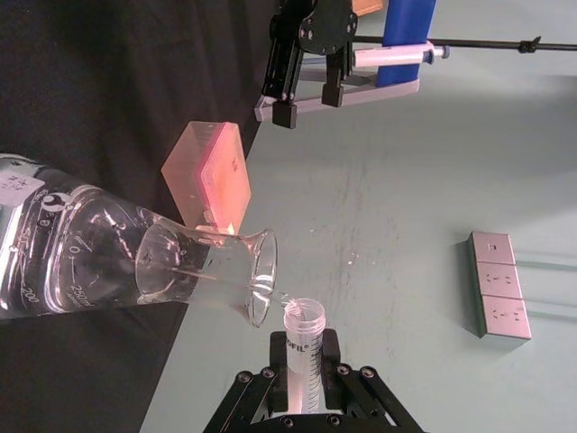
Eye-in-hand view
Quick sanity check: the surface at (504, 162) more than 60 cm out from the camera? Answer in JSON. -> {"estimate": true}
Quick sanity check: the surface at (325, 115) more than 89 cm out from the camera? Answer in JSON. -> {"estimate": true}
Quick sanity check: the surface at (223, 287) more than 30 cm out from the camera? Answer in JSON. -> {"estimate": false}
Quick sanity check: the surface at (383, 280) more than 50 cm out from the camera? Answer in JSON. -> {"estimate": true}
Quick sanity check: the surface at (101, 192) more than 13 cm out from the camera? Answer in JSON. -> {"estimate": true}
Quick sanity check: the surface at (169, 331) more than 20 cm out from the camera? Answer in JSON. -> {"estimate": true}
